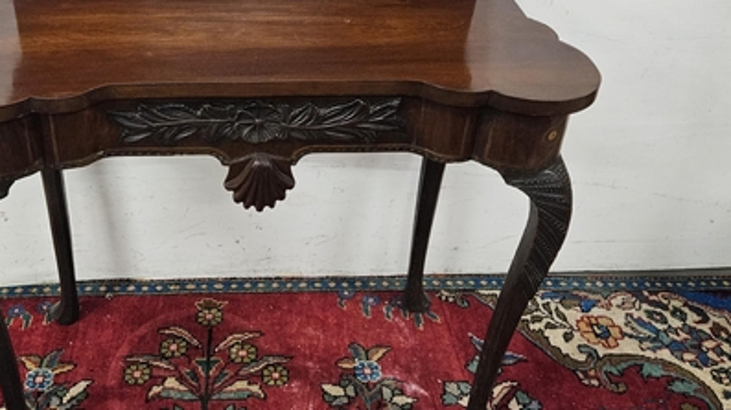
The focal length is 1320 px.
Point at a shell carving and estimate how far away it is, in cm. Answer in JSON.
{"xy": [260, 181], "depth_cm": 184.1}
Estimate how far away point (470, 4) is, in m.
1.949
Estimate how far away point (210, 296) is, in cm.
253.2
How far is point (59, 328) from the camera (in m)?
2.456
